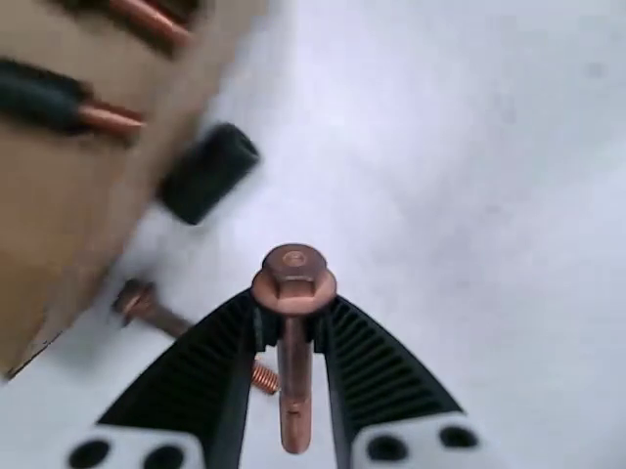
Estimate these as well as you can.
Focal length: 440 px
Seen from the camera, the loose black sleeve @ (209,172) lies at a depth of 15.4 cm.
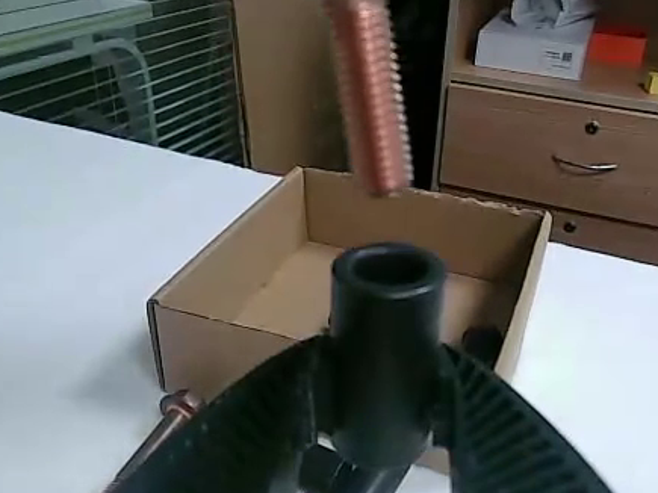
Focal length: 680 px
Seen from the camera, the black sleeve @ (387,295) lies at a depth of 10.7 cm.
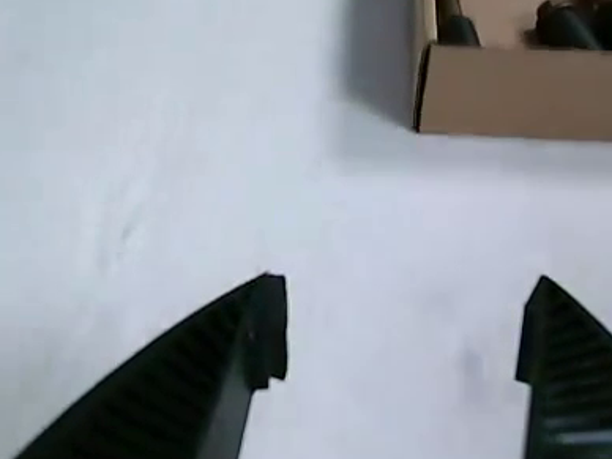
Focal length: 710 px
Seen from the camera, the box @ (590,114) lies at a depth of 26.2 cm.
